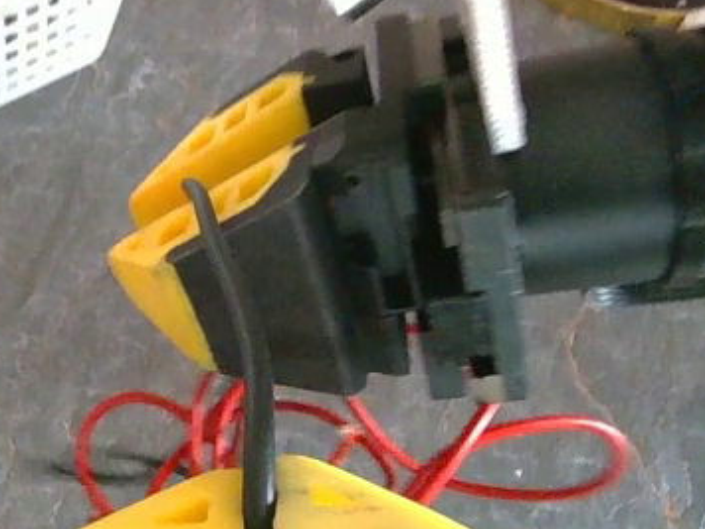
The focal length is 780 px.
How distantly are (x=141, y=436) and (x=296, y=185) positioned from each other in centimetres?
18.6

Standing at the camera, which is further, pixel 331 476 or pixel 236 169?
pixel 236 169

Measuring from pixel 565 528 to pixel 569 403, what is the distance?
2.12 inches

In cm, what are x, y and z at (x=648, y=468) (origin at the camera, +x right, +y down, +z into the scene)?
(12.4, 8.6, 35.1)

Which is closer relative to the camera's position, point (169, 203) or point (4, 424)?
point (169, 203)

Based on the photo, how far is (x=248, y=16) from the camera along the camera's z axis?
43.9 centimetres

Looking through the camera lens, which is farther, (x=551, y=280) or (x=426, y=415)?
(x=426, y=415)

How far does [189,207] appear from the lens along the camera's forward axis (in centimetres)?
18.8

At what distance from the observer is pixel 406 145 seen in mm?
159

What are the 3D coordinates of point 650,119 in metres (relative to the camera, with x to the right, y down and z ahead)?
(0.060, -0.030, 0.165)

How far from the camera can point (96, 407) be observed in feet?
1.012

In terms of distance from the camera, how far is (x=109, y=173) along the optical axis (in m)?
0.366

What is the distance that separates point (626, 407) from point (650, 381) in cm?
1.9

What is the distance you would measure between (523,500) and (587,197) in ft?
0.648

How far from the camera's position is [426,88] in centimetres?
17.1

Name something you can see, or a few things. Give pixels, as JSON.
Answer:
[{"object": "black wire", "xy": [260, 389]}]

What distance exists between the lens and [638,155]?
0.165m

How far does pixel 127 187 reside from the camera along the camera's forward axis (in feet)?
1.196
